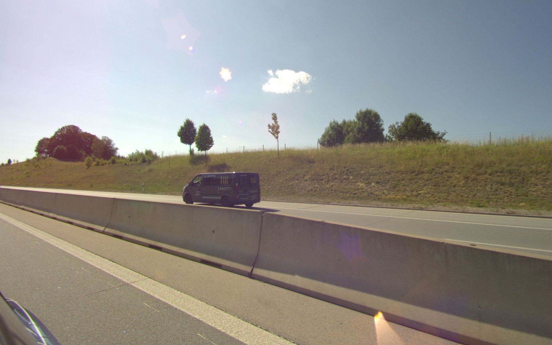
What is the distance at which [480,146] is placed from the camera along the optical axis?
22.4 m

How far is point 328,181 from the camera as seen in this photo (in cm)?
2442

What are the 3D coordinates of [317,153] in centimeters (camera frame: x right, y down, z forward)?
(441, -197, 3219)

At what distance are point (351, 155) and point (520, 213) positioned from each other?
16.2m

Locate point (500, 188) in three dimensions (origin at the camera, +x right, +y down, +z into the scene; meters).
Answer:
(12.26, 0.84, 16.61)

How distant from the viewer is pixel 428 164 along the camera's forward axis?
21365 mm

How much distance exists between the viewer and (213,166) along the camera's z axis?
4001 cm

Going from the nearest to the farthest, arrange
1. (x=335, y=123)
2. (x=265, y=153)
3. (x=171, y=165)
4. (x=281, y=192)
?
(x=281, y=192), (x=265, y=153), (x=171, y=165), (x=335, y=123)

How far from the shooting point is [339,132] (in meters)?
52.5

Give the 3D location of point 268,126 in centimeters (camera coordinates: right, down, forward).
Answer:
(-84, -511, 3506)

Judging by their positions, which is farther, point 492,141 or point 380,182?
point 492,141

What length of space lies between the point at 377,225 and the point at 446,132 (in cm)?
5996

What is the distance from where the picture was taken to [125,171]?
57402 mm

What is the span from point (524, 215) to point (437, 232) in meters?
7.10

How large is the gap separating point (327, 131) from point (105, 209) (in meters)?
49.1

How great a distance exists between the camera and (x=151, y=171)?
4934 cm

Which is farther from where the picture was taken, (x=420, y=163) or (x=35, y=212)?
(x=420, y=163)

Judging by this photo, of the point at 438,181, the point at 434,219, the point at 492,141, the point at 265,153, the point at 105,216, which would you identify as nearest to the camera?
the point at 105,216

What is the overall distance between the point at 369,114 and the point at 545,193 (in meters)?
35.4

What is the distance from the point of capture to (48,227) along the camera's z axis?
9.57m

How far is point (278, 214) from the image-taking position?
534 inches

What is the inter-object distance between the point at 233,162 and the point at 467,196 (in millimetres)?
27424

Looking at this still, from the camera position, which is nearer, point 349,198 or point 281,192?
point 281,192
